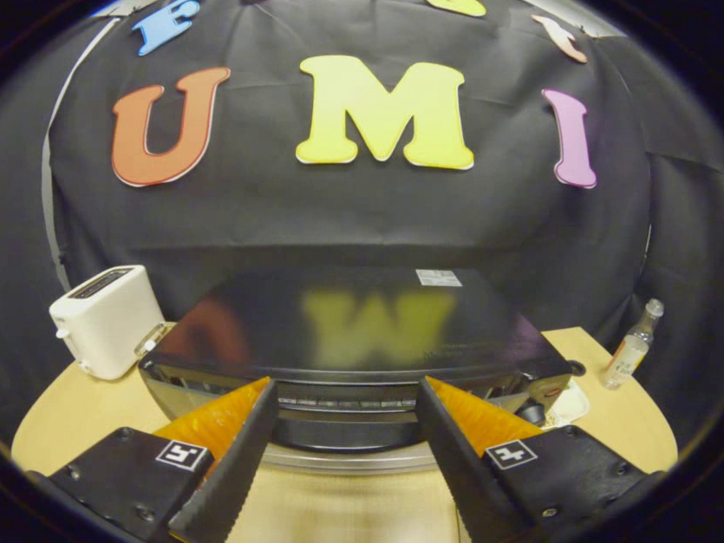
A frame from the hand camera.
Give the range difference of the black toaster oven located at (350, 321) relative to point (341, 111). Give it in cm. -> -21.6 cm
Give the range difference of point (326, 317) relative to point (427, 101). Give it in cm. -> -21.4 cm
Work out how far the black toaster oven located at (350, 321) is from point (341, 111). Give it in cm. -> 44.7 cm
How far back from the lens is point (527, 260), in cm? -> 55.6 cm
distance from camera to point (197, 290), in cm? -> 51.5 cm
